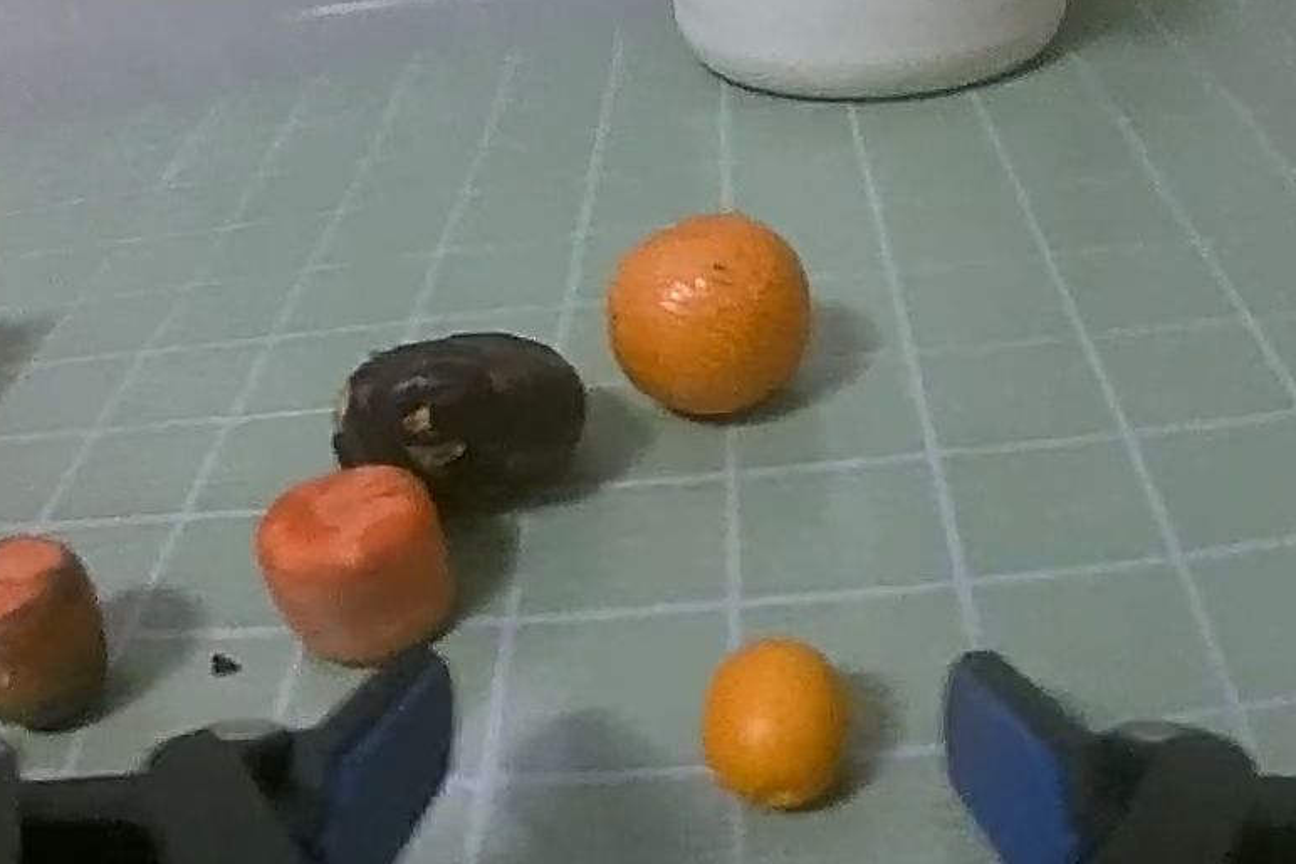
If you sort the orange fruit at column 709, row 296 and the dark brown fruit at column 475, row 410 by x ascending, which is at index 0, the dark brown fruit at column 475, row 410 or the orange fruit at column 709, row 296?
Answer: The dark brown fruit.
To start with the leftmost of the two items in the image, which should the arm pick up, the dark brown fruit at column 475, row 410 or the orange fruit at column 709, row 296?
Answer: The dark brown fruit.
